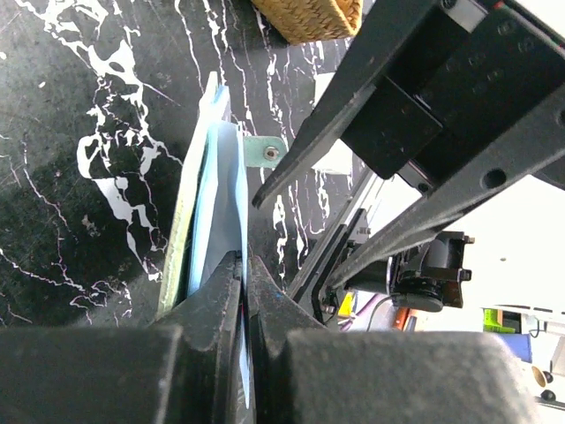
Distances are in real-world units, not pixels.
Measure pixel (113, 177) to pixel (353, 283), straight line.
Best guess: 14.8 inches.
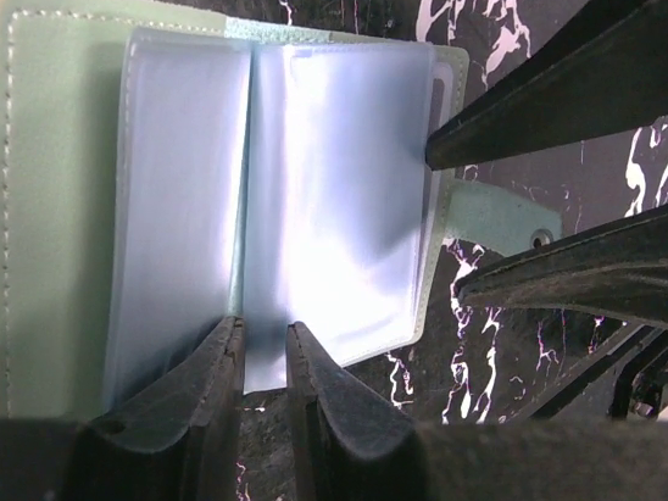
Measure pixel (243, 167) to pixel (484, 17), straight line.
Best guess: 4.0 inches.
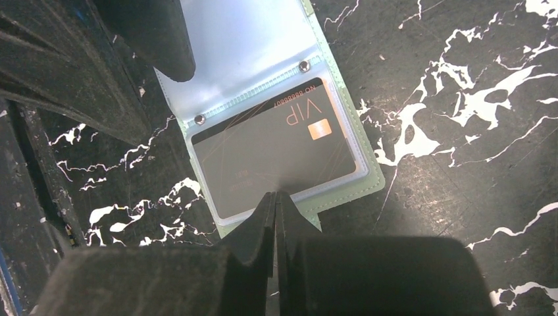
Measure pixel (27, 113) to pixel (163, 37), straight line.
Best guess: 7.2 inches.
